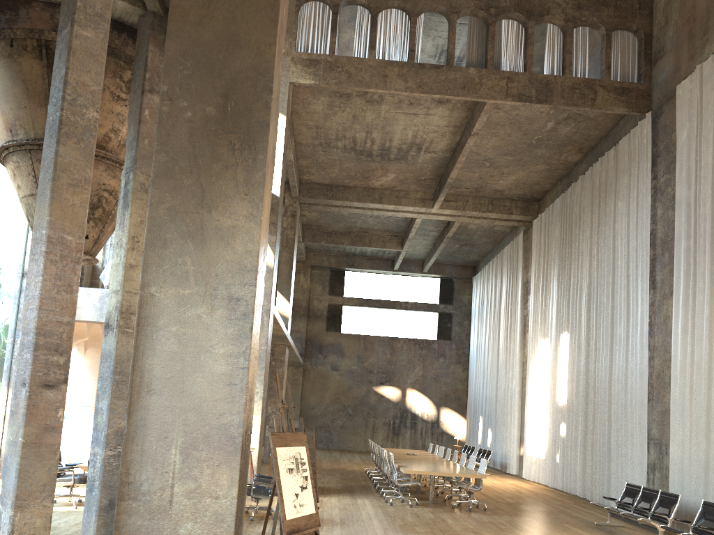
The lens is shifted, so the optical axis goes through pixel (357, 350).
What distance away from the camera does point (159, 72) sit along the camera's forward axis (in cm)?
725

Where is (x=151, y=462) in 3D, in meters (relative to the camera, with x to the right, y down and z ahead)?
(-1.88, 1.03, 5.62)

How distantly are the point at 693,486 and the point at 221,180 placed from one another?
9573 millimetres

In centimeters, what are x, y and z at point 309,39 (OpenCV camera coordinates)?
(-107, -695, 1369)

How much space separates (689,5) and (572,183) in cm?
555

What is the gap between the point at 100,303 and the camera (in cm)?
1295

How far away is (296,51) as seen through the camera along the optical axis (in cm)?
1330

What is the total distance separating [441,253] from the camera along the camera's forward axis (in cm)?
2809

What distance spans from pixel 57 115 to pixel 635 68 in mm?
13334

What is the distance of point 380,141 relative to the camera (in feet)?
56.1

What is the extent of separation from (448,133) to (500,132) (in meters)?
1.36

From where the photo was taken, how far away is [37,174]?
7.91 metres

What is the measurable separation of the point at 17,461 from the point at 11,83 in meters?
5.24

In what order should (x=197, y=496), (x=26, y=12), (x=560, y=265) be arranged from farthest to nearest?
(x=560, y=265) > (x=26, y=12) > (x=197, y=496)

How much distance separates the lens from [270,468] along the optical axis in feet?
41.7

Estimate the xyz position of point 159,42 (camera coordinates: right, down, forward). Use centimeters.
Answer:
(-234, -364, 725)

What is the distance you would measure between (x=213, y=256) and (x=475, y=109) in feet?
36.1

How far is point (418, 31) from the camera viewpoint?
13.8m

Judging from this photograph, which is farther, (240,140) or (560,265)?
(560,265)

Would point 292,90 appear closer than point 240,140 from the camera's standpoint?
No

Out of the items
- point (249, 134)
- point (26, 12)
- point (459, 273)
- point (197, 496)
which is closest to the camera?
point (197, 496)

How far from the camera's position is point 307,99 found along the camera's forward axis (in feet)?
49.4

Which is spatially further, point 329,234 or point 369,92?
point 329,234
